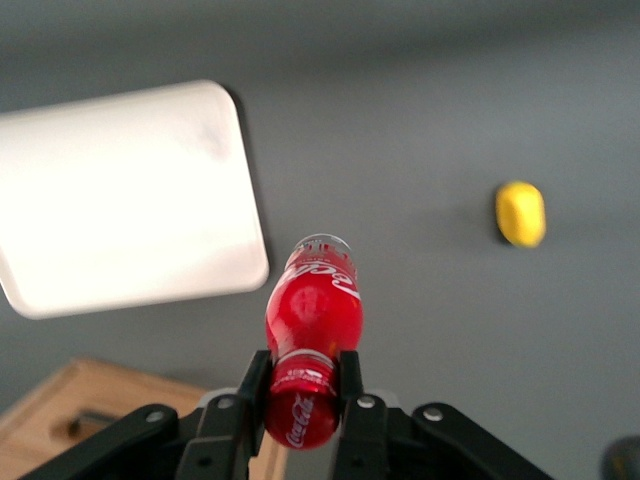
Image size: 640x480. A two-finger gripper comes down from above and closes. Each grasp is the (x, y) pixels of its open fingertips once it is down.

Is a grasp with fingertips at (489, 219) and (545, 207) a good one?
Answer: Yes

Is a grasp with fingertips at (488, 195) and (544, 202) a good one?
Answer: Yes

